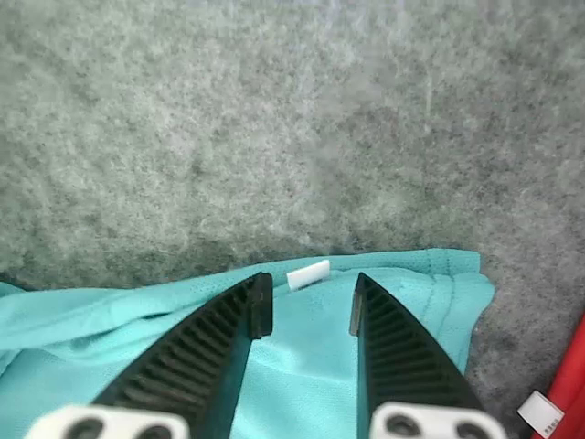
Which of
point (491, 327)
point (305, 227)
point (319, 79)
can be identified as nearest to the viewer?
point (319, 79)

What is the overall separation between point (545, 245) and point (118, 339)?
0.160 metres

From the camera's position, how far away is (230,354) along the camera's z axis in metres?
0.096

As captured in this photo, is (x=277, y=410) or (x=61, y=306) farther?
(x=277, y=410)

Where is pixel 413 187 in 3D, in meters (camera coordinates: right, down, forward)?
(0.039, -0.011, 0.144)

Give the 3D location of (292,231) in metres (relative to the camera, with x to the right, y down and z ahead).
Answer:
(-0.003, 0.004, 0.152)

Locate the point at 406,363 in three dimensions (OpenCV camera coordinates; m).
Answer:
(0.023, 0.032, 0.092)

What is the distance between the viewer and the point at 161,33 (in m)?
0.122

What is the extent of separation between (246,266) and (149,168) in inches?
1.95

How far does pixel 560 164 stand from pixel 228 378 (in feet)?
0.415

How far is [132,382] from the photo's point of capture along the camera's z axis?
82 mm

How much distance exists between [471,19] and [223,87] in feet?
0.250

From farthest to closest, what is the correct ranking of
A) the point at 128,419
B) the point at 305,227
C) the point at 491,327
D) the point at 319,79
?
the point at 491,327 > the point at 305,227 > the point at 319,79 > the point at 128,419

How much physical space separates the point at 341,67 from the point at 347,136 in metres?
0.022

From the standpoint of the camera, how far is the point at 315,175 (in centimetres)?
14.2

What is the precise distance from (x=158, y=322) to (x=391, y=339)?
0.085 m

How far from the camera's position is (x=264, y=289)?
12.3 centimetres

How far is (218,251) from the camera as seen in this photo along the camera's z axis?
0.155m

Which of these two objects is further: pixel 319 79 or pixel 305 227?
pixel 305 227

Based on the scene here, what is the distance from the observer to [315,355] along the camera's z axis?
0.528ft

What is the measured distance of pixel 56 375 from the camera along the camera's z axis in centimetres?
16.5

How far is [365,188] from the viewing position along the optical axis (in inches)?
5.68
